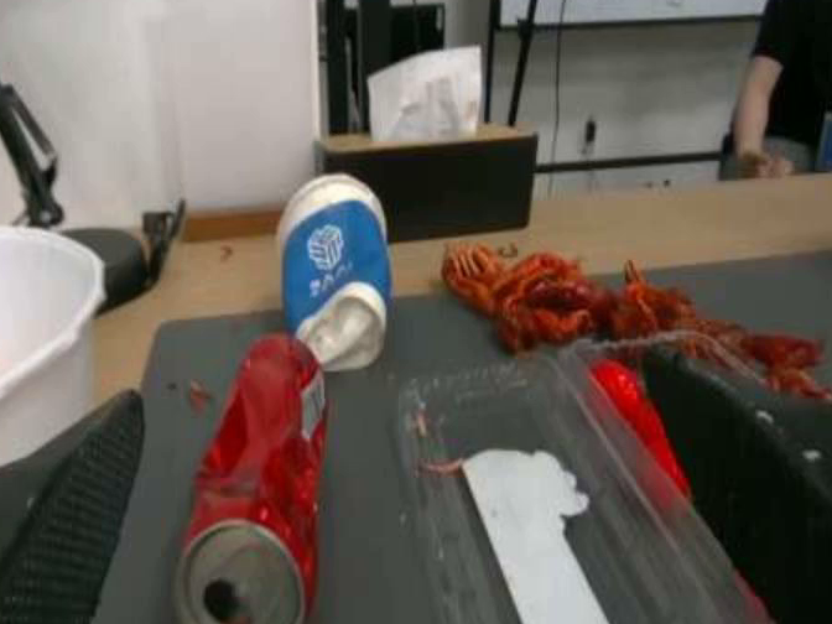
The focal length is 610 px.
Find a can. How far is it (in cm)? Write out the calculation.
Pixel: (260, 492)
Endpoints: (195, 486), (318, 514)
Size in pixels = sqrt((318 - 195)**2 + (514 - 486)**2) = 126 px
Real size ~ 5.5 cm
Depth = focal length * real size / size in pixels = 610 * 5.5 / 126 = 26.6 cm
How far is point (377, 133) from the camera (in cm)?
66.3
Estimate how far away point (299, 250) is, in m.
0.468
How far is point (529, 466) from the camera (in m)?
0.331
